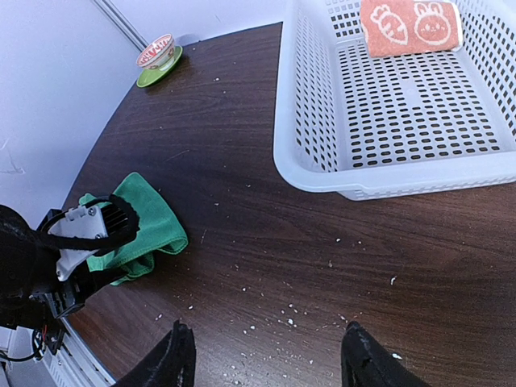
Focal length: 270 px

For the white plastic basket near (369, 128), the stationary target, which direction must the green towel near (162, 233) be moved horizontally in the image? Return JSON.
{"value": "right"}
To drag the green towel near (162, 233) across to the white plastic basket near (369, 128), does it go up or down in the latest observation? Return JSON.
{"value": "up"}
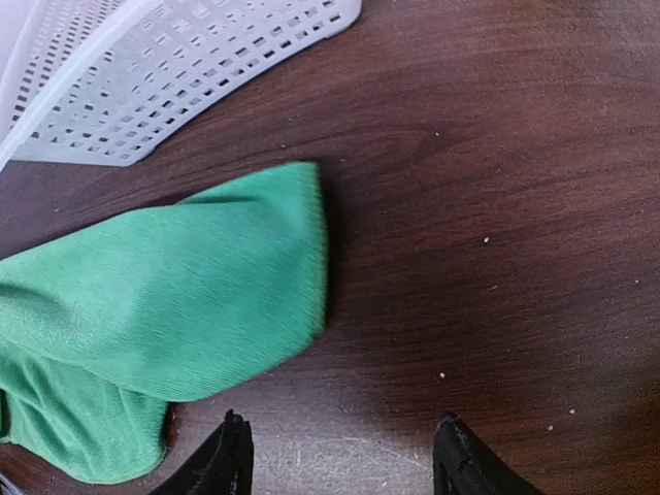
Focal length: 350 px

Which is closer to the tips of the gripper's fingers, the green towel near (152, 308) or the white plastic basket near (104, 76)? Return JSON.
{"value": "green towel"}
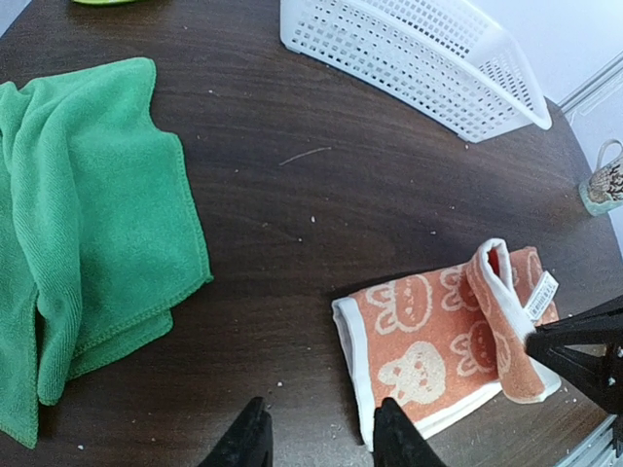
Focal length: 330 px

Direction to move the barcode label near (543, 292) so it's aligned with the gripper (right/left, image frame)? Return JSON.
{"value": "left"}
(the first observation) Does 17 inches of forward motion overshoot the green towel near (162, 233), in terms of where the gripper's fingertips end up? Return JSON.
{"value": true}
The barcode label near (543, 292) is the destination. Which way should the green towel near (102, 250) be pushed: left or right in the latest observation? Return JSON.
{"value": "right"}
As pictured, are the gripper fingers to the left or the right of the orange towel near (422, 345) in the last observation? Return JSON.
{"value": "left"}
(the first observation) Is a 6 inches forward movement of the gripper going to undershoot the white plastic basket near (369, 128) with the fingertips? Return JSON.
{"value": true}
